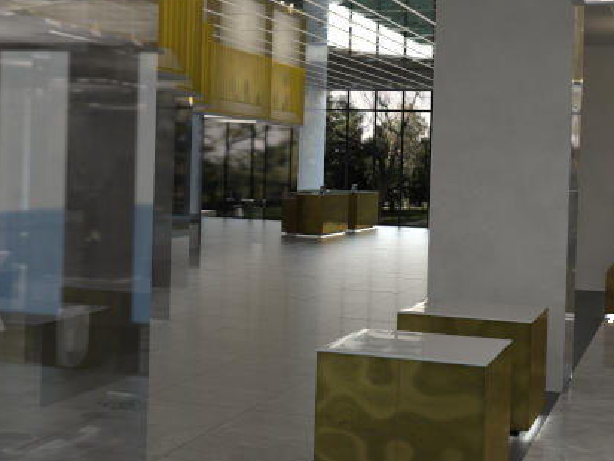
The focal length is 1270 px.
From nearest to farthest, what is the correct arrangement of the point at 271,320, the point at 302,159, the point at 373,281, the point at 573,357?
the point at 573,357
the point at 271,320
the point at 373,281
the point at 302,159

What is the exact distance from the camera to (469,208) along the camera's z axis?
1571 centimetres

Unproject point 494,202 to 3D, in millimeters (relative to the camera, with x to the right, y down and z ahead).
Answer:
(2199, -340, 15631)

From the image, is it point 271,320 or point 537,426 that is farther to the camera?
point 271,320

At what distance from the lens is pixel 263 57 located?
39.4m

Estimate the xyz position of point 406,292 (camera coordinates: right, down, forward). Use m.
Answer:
(1.98, 1.26, 26.76)

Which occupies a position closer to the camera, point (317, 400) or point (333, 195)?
point (317, 400)

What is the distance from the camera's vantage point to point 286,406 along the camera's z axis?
13652 millimetres

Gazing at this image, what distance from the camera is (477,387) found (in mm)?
9660

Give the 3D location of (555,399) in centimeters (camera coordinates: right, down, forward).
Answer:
(276, 191, 1502)

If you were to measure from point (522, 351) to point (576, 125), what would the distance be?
4.37 m

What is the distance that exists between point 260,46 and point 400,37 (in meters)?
4.95

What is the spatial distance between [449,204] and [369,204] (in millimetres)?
36737

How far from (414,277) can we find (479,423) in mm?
20749

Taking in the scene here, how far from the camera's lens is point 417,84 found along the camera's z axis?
169 ft

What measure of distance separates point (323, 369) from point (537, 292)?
614cm

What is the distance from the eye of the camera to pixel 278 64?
41914 mm

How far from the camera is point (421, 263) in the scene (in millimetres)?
34706

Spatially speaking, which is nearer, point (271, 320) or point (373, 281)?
point (271, 320)

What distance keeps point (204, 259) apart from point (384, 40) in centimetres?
752

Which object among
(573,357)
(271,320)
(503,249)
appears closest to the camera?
(503,249)

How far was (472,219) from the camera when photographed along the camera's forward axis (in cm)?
1571

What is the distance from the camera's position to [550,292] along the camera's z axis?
15.5 metres
